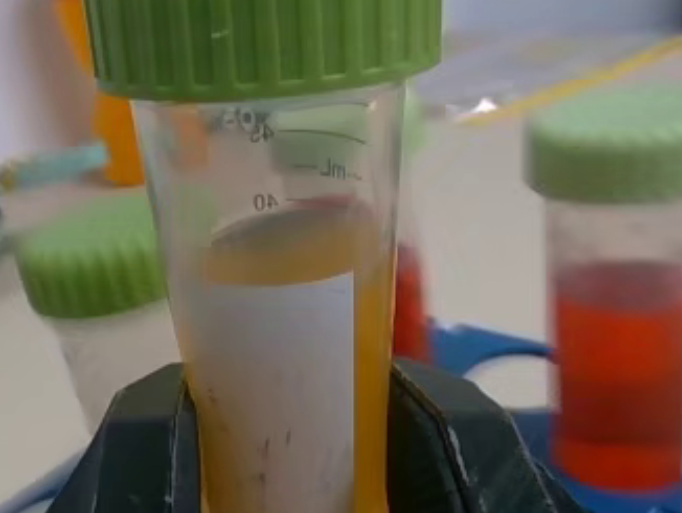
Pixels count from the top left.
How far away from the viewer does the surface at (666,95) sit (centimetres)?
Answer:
approx. 16.7 cm
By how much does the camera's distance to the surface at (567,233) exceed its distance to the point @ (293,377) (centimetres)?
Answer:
approx. 8.0 cm
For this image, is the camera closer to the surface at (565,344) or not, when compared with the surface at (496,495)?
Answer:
no
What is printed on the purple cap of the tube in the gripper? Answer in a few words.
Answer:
The cap is green, not purple.
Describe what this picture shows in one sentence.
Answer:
A gripper holds a clear, green-capped tube of amber liquid above a pale surface, with more green-capped tubes, some holding red liquid, blurred behind it.
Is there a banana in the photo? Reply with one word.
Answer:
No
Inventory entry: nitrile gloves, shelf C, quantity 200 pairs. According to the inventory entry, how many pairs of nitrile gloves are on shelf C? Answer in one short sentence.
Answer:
There are 200 pairs of nitrile gloves on shelf C.
